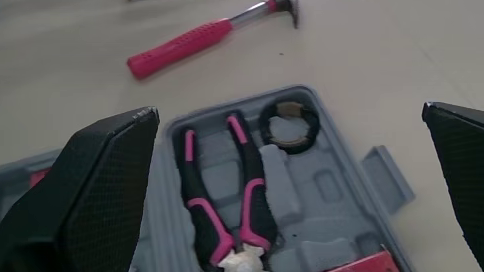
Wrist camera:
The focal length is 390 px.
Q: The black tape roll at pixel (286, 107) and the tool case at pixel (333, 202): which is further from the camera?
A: the black tape roll
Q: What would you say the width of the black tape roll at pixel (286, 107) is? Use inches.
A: approximately 1.7 inches
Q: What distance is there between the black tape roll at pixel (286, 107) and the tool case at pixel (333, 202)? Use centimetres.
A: approximately 7.9 centimetres
